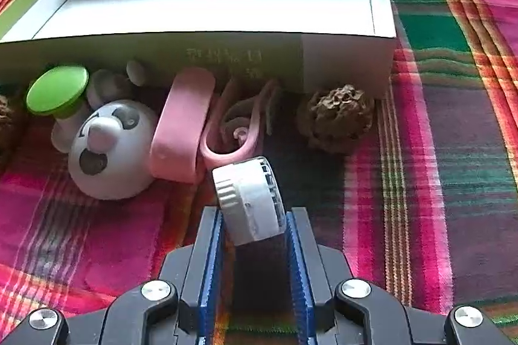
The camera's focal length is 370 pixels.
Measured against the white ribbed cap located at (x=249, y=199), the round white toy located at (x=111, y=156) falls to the left in the image.
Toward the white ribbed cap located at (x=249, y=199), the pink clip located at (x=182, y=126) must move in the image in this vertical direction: down.
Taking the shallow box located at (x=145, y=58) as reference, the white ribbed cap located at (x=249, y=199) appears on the right side in the photo.
